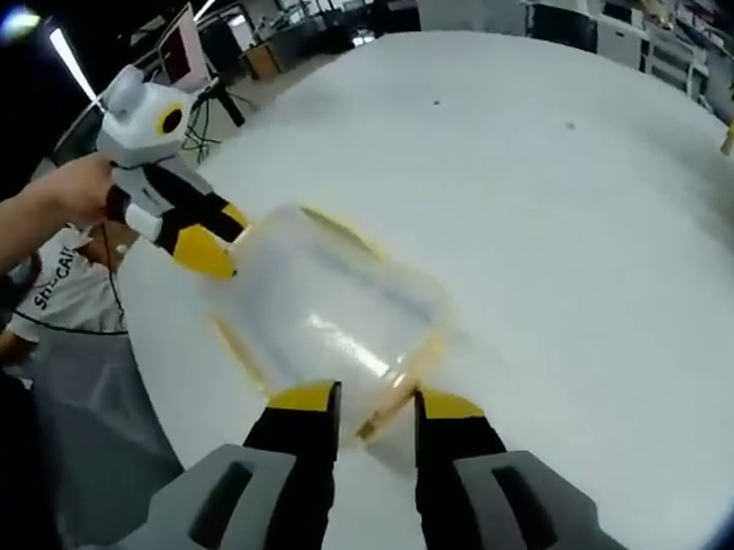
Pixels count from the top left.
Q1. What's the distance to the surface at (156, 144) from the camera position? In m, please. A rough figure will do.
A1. Approx. 0.16 m

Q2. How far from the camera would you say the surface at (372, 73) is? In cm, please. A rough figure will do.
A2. Approx. 52 cm

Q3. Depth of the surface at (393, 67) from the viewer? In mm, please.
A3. Approx. 513 mm

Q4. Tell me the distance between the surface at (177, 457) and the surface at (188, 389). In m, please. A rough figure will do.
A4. Approx. 0.09 m

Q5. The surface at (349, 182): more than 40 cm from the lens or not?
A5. No

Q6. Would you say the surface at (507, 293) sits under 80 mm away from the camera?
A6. No

